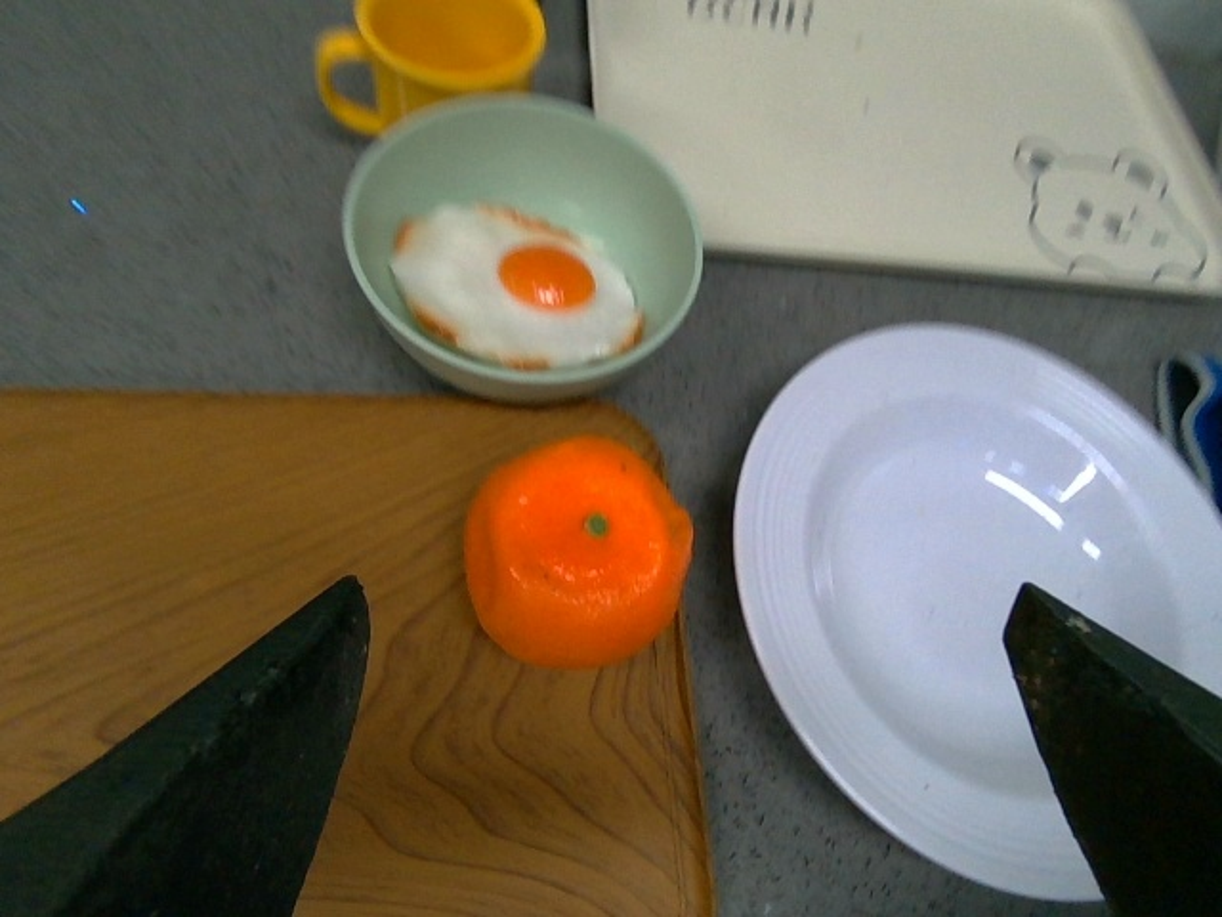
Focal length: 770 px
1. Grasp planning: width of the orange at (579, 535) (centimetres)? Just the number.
7.0
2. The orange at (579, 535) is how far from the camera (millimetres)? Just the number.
221
